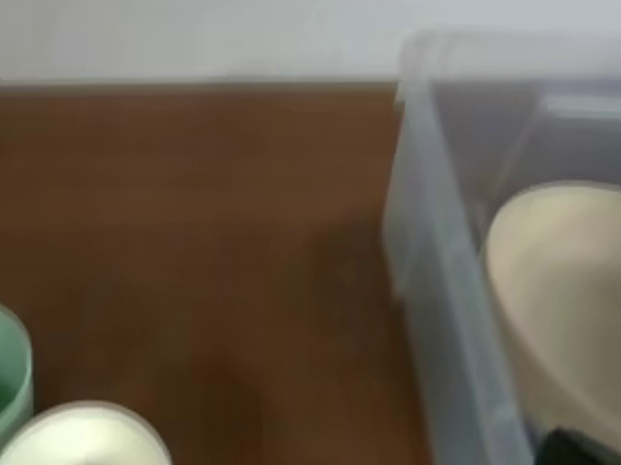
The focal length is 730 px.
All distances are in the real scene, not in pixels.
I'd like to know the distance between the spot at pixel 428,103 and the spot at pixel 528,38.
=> about 87 mm
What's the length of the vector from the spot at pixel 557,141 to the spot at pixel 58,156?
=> about 338 mm
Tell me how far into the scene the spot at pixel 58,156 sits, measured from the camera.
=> about 511 mm
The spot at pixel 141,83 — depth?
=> about 572 mm
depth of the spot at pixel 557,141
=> about 479 mm
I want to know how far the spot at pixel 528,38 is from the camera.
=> about 426 mm
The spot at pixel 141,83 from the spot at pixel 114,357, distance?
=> about 250 mm
